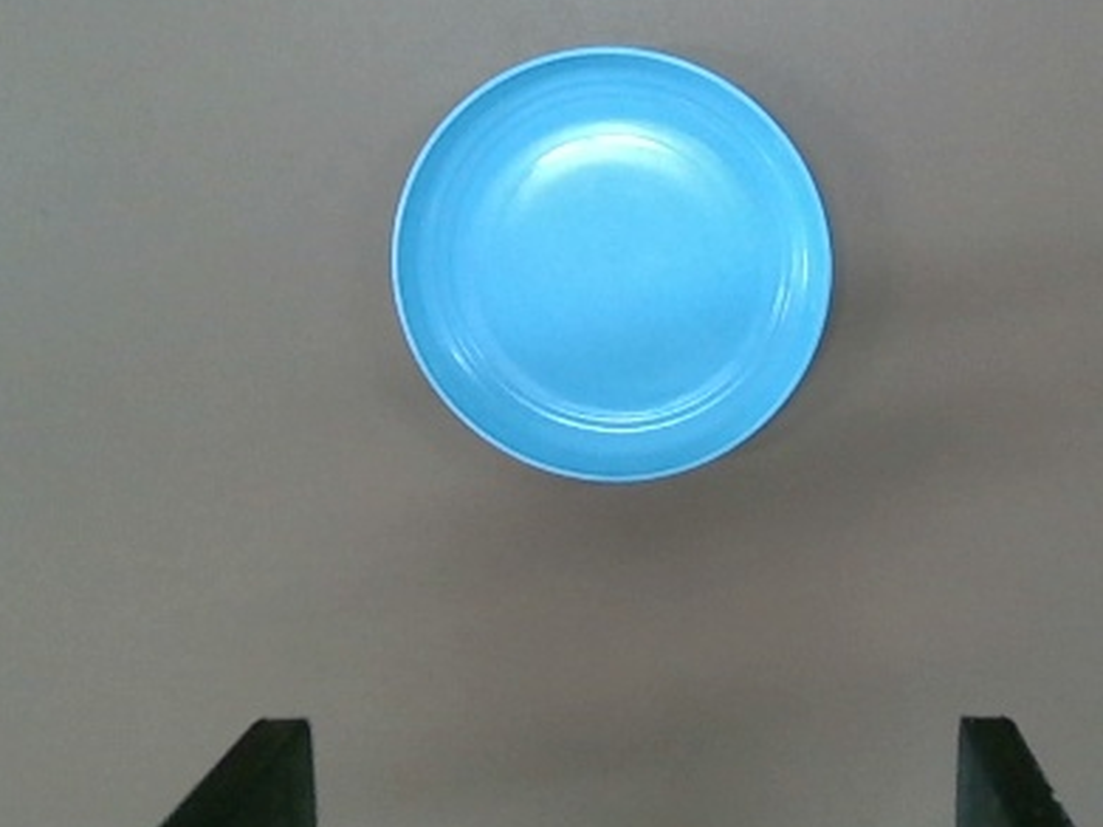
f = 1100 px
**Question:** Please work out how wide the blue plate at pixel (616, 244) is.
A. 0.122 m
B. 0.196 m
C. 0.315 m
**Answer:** B. 0.196 m

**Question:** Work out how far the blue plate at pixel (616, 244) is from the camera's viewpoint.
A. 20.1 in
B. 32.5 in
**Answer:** A. 20.1 in

